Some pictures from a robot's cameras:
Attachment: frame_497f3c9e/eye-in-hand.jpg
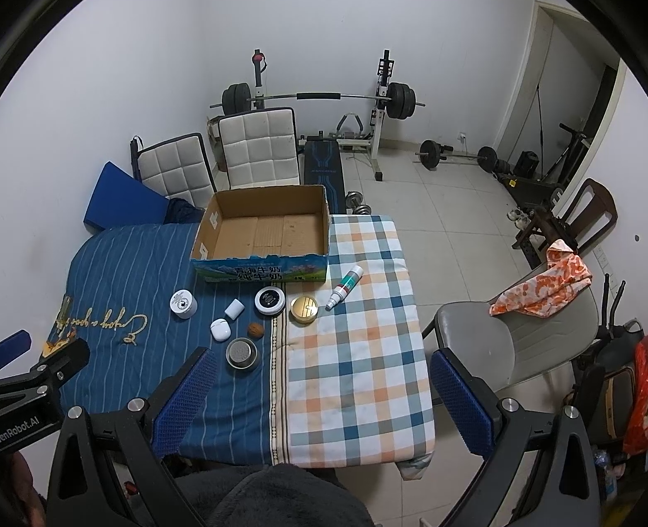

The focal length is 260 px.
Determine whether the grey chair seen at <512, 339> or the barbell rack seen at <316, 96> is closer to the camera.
The grey chair
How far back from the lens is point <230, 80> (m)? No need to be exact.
Approx. 1.8 metres
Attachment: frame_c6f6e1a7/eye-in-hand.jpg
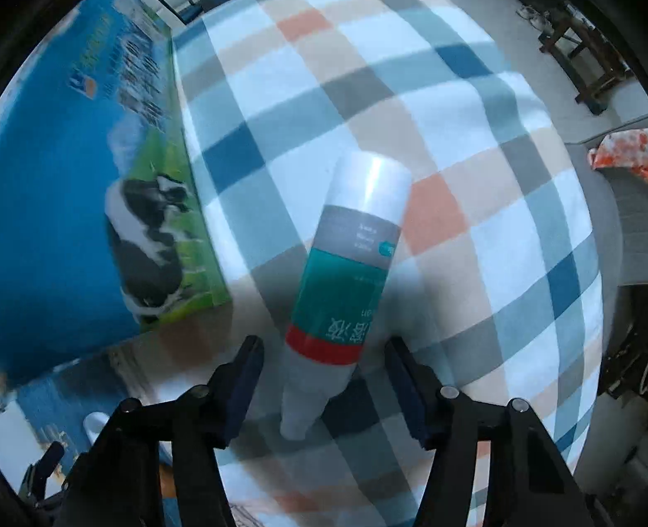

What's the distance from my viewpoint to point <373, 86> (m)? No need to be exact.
Approx. 0.1 metres
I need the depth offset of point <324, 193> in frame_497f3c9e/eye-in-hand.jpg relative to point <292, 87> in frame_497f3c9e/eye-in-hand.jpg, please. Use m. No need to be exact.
Approx. -1.1 metres
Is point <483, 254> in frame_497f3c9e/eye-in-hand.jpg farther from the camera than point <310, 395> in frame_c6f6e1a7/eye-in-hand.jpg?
Yes
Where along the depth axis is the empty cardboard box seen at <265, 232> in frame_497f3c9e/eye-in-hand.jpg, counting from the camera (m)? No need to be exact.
Approx. 0.8 metres
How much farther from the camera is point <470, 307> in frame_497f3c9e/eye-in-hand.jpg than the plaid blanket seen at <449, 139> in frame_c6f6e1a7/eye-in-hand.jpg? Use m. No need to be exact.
0.9 metres
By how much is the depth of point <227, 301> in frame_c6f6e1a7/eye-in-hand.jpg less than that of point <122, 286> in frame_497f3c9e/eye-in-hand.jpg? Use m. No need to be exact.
0.5 metres
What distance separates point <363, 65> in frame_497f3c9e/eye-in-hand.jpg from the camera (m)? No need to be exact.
Approx. 1.8 metres
